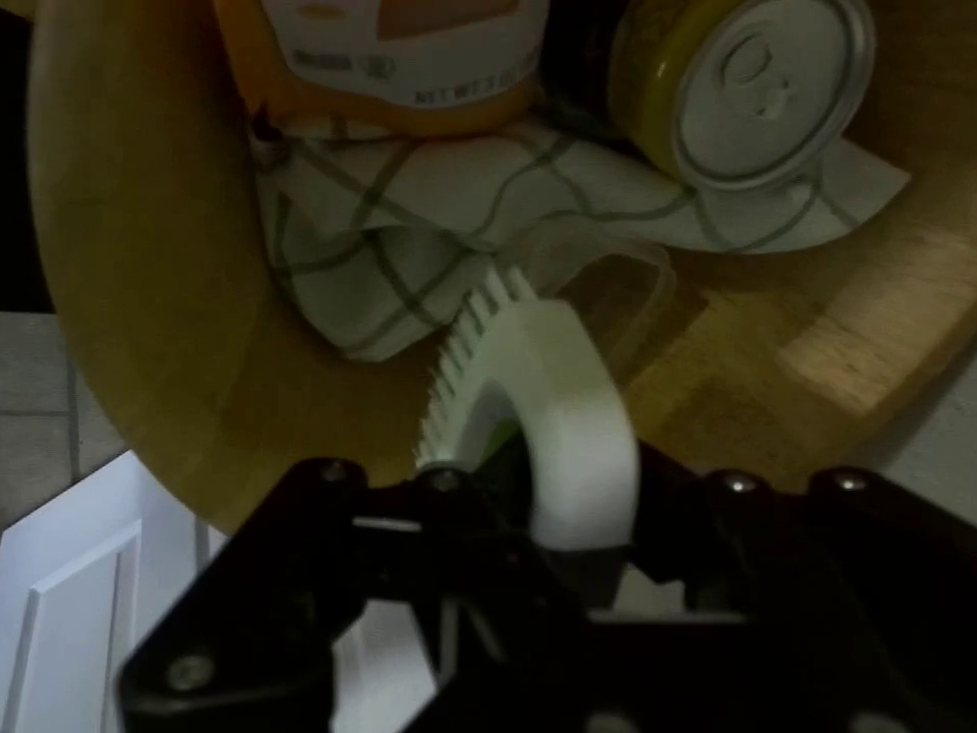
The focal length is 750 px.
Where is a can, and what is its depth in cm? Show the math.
Position in the image: (726, 79)
Edge pixels: (550, 95), (863, 95)
Apparent size = 863 - 550 = 313 px
True size ≈ 8.3 cm
Depth = focal length * true size / apparent size = 750 * 8.3 / 313 = 19.9 cm
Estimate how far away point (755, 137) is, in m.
0.20
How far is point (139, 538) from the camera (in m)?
1.10
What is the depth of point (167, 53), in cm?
16.5
